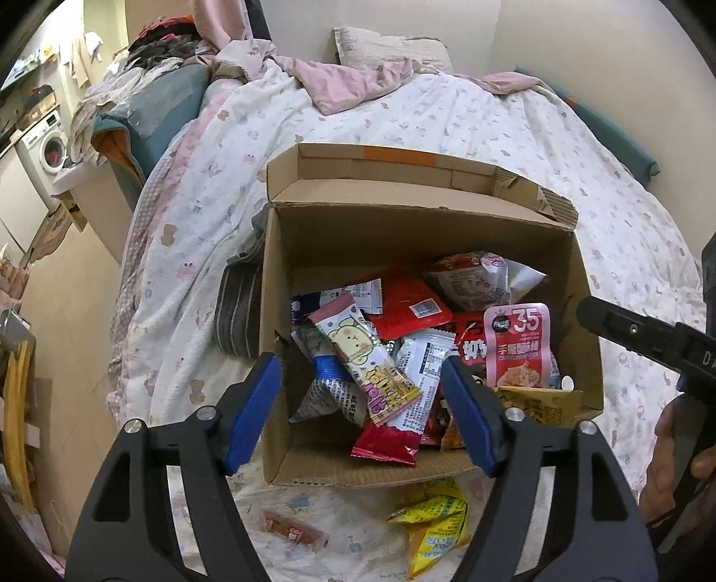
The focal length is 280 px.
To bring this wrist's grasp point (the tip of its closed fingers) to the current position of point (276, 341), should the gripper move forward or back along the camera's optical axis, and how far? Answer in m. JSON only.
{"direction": "forward", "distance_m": 0.052}

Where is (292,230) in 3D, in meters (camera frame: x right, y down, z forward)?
(-0.052, -0.045, 0.207)

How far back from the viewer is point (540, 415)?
0.155 metres

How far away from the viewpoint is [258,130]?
0.418m

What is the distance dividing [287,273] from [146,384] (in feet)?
0.691

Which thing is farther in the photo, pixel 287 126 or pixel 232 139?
pixel 287 126

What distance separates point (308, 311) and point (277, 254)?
0.072 m

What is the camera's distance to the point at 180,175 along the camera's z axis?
296 millimetres

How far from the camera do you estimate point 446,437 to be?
0.176 meters

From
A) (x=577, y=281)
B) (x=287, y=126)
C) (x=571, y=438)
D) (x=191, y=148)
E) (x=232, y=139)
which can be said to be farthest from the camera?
(x=287, y=126)

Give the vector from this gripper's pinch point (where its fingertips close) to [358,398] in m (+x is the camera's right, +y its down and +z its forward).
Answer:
(-0.001, 0.042, 0.051)

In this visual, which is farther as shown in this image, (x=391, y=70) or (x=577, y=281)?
(x=391, y=70)

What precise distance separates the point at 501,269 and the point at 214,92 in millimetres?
686

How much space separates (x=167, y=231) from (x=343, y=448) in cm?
31.1

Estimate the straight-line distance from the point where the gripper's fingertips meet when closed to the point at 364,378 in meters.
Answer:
0.047

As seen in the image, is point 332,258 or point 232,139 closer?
point 332,258

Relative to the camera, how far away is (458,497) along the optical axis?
150 mm

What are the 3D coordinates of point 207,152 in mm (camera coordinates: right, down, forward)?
(-226, -200, 328)

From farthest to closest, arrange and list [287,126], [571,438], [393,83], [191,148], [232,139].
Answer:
[393,83] > [287,126] > [232,139] > [191,148] > [571,438]

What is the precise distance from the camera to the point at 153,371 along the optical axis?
0.232 m

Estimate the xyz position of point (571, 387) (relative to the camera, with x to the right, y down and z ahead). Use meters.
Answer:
(0.218, 0.103, 0.208)

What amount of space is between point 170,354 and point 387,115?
644 millimetres

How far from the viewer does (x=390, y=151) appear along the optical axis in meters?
0.333

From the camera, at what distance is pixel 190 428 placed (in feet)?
0.203

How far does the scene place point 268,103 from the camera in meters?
0.473

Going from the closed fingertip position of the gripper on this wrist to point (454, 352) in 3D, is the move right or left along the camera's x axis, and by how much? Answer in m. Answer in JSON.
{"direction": "right", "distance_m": 0.074}

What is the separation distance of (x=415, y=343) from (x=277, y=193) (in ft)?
0.521
